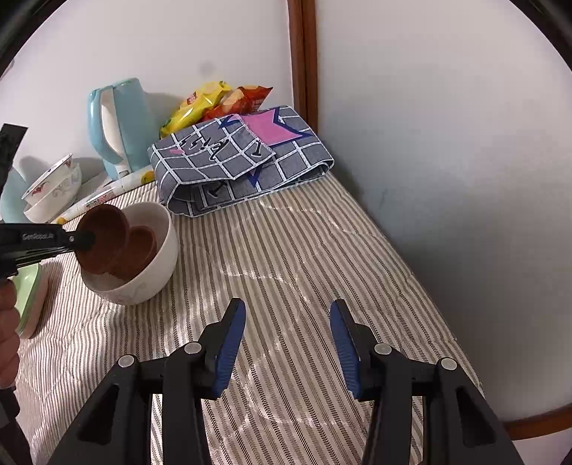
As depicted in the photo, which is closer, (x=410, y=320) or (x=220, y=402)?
(x=220, y=402)

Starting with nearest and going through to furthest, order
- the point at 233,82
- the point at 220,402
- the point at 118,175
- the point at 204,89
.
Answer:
the point at 220,402 < the point at 118,175 < the point at 204,89 < the point at 233,82

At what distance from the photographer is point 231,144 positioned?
348 millimetres

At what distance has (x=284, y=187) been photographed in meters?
0.332

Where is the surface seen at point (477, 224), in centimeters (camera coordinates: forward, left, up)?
(22.6, -25.2, 1.5)

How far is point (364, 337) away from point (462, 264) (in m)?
0.296

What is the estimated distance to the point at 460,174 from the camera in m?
0.235

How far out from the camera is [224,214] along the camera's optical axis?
0.980 feet

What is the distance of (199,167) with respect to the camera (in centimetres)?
31.1

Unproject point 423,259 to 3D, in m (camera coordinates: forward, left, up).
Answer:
(0.355, -0.245, -0.044)

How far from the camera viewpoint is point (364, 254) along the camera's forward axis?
247 mm

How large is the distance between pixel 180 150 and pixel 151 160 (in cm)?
5.2

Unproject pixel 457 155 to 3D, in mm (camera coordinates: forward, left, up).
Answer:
(228, -223, 105)

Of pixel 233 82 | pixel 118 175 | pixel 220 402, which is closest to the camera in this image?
pixel 220 402

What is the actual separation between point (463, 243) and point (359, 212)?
16.5cm

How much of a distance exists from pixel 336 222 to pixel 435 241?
7.25 inches

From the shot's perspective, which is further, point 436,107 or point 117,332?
point 436,107

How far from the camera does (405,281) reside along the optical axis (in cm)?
22.1

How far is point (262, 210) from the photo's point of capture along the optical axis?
0.992 ft

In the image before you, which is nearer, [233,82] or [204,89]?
[204,89]

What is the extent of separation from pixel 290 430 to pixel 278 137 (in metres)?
0.379

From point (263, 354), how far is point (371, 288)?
12.2 centimetres

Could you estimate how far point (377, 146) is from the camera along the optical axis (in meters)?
0.393
